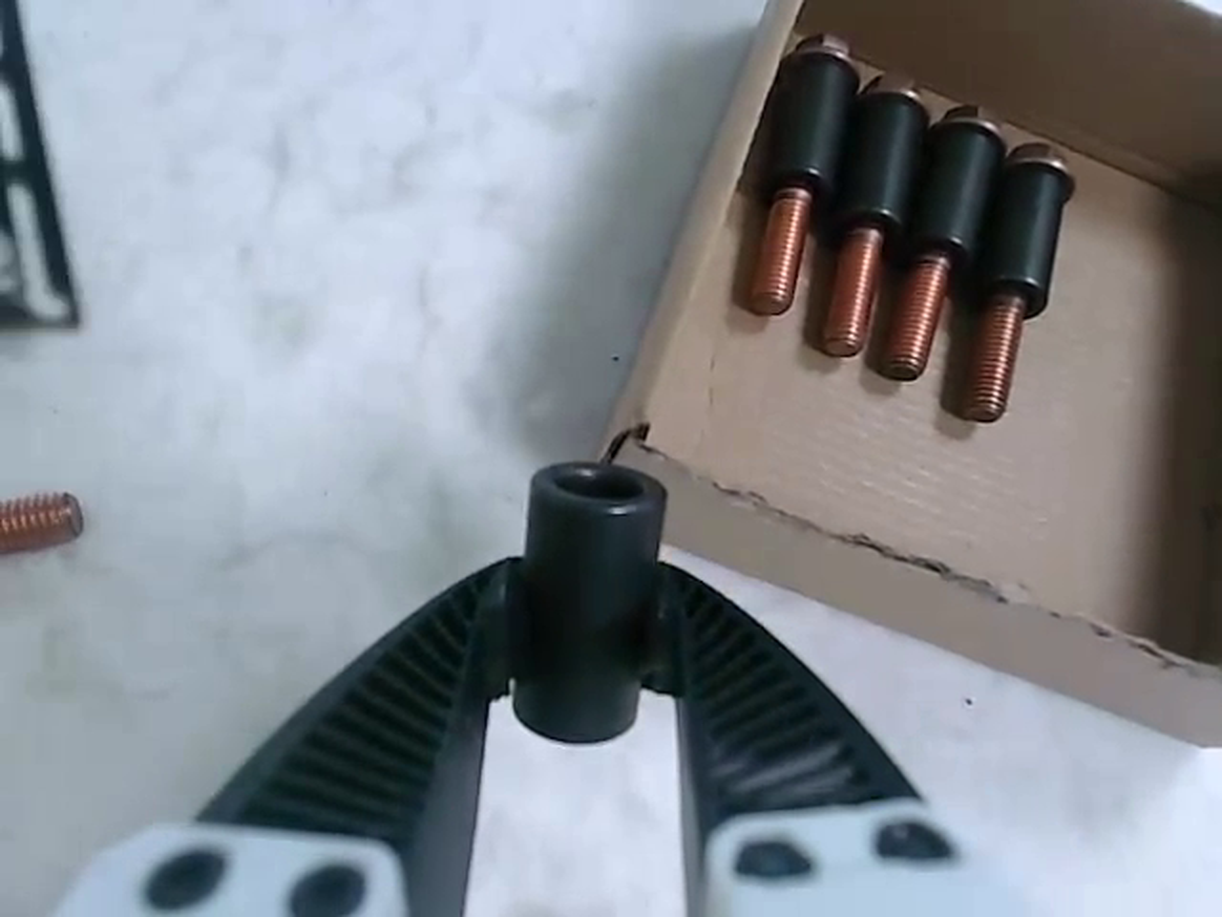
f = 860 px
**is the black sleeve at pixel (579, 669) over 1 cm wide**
yes

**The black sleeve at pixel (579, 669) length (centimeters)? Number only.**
4.2

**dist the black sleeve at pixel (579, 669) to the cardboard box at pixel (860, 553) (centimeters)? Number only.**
5.4

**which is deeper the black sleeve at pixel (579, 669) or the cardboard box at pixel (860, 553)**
cardboard box

